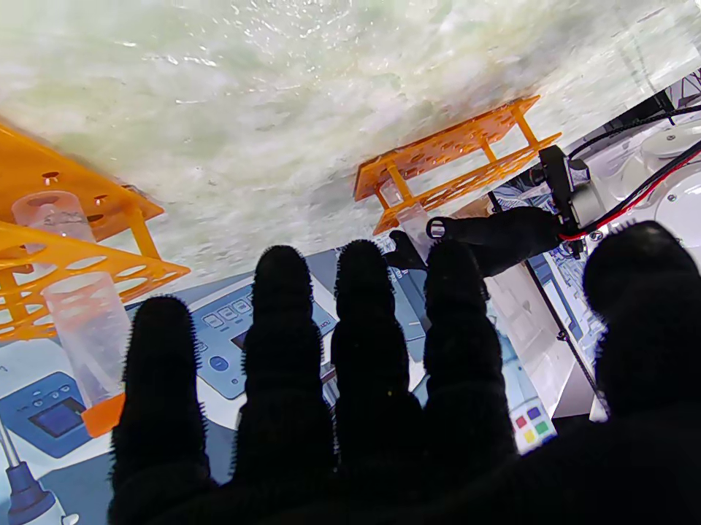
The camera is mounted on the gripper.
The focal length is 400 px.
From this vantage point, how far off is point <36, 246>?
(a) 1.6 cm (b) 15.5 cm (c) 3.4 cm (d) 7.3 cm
b
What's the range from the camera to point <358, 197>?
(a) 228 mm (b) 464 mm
b
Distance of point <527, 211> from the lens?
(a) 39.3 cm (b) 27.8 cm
a
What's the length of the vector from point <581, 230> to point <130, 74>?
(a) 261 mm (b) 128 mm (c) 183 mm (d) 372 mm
d
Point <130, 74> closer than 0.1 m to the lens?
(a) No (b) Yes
a
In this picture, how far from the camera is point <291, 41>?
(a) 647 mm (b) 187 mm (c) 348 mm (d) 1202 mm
b
